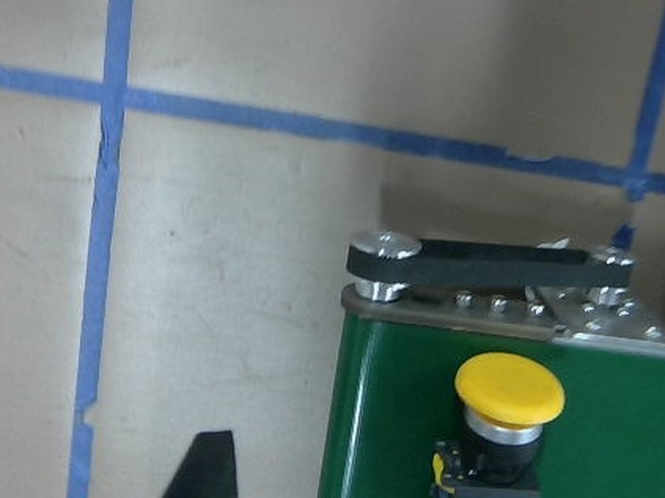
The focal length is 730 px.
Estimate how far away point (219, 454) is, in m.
0.13
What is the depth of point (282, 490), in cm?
39.5
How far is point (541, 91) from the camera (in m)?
0.36
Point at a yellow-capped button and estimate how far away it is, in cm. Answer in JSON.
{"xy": [505, 387], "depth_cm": 29.5}
